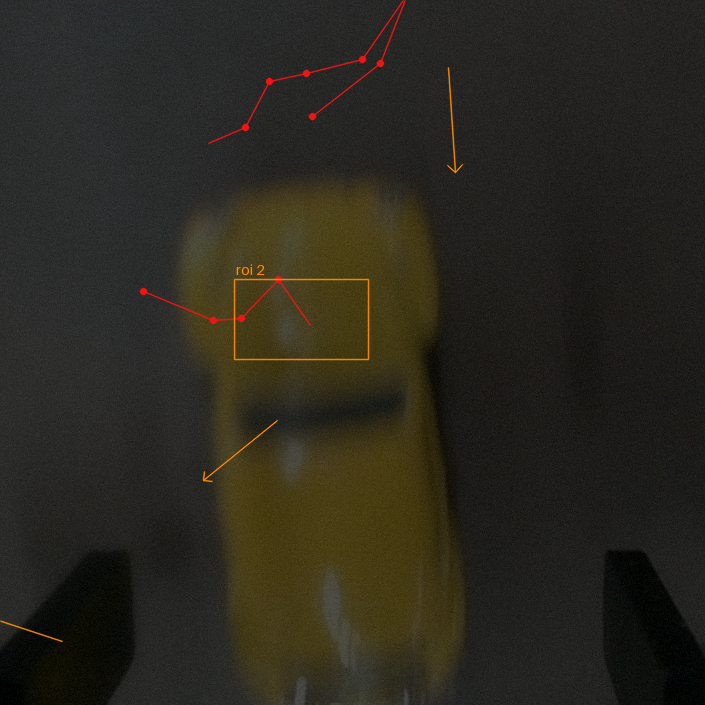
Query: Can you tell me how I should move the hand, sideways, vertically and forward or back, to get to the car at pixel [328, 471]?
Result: Estimate: 0.5 centimetres left, 3.1 centimetres up and 3.1 centimetres back.
